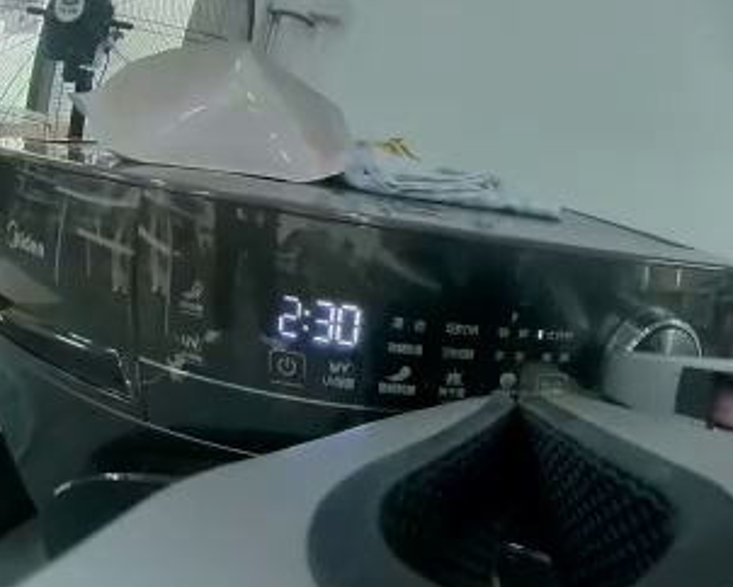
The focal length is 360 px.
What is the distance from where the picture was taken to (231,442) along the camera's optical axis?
8.49 inches

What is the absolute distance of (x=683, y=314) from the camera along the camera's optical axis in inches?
6.53

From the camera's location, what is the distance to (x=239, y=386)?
20.2 cm

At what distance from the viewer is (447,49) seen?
2.468 ft

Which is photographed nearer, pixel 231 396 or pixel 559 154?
pixel 231 396

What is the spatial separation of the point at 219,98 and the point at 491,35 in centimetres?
79.6

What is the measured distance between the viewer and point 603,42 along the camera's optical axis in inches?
26.39

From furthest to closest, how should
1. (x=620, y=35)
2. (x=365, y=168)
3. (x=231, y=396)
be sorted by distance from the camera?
1. (x=620, y=35)
2. (x=365, y=168)
3. (x=231, y=396)

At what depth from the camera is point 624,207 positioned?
816mm

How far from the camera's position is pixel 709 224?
788 millimetres

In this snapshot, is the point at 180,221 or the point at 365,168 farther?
the point at 365,168

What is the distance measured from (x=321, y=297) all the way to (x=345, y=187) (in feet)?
0.420

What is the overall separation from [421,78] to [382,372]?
2.692 feet

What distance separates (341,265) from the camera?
6.90 inches

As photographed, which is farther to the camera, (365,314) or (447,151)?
(447,151)

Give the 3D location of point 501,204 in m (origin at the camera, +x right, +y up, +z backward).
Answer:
(0.110, 0.074, -0.287)

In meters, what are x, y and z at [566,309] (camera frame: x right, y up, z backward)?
(0.099, -0.011, -0.168)

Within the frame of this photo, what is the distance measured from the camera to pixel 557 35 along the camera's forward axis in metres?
0.690

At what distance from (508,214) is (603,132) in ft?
2.505

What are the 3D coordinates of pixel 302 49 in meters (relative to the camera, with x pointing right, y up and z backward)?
(-0.191, 0.570, -0.803)

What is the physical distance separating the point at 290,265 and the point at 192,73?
157mm

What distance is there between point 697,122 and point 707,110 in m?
0.059

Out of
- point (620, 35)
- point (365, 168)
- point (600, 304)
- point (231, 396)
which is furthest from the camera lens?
point (620, 35)
